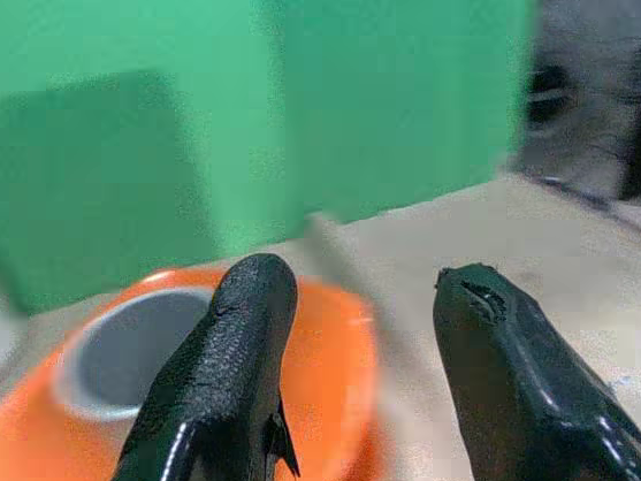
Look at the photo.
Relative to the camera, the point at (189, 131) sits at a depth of 373 millimeters.
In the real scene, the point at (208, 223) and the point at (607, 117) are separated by 806 millimeters, point to point.
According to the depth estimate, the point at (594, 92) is 841 millimeters from the camera.
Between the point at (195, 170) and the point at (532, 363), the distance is 359 millimeters.
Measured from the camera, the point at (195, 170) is 389 millimeters away.
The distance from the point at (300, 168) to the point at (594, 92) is 699 millimeters.
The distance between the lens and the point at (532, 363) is 63 millimeters.
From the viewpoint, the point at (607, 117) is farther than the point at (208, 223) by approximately 449 millimeters.
